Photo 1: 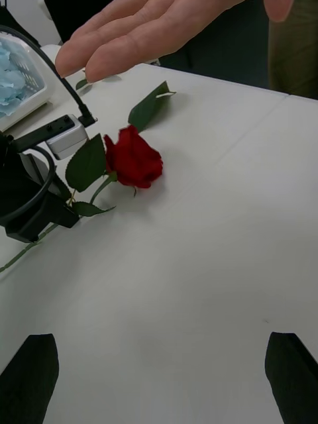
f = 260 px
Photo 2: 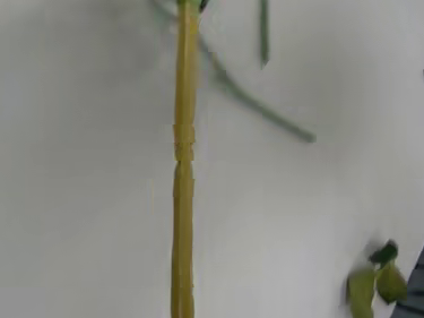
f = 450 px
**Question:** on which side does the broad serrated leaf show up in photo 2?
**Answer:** Right

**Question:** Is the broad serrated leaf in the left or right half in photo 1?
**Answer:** Left

